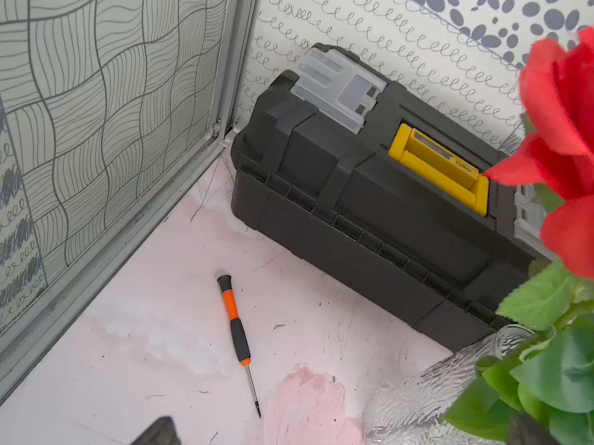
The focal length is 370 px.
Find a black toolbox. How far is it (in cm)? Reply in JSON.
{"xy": [337, 140], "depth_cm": 36.5}
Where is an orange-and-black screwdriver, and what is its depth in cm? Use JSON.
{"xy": [242, 351], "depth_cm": 37.7}
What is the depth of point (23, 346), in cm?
34.8
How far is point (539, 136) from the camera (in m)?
0.125
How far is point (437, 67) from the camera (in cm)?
48.2
